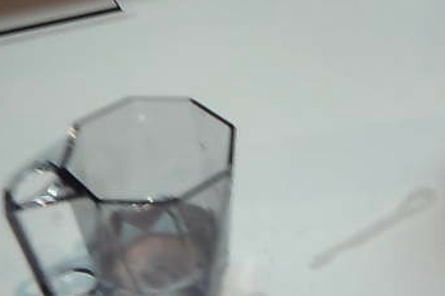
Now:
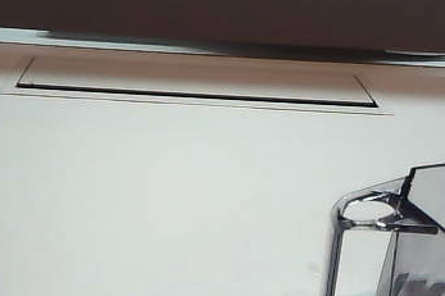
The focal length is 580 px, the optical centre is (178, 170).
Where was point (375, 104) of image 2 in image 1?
[117, 6]
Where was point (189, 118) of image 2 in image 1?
out of view
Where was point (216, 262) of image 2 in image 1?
out of view
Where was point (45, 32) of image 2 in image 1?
out of view
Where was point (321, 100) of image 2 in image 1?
[63, 16]
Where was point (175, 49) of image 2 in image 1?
out of view
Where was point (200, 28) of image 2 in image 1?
out of view
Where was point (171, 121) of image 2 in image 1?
out of view
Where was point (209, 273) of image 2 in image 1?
out of view
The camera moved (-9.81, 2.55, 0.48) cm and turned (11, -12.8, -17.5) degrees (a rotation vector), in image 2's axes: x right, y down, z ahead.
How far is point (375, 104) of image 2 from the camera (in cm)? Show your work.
Same point in image 1: (117, 6)
Lens distortion: small
Corrected for the turn = (117, 6) rotated by (-11, 12.8, 17.5) degrees = (280, 128)
Shift in x = 280 − 375 = -95 px
Pixels from centre = 280 − 178 = 102 px
Depth = (focal length × move right − pixels from centre × move ahead) / shift = (580 × (-9.81) − 102 × 0.48) / (-95) = (-5689.8 − 48.96) / (-95) = -5738.76 / (-95) = 60.4 cm
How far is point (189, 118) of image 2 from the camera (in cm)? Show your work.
Same point in image 1: out of view, so can't triangulate
Depth by eye ≈ 55.7 cm
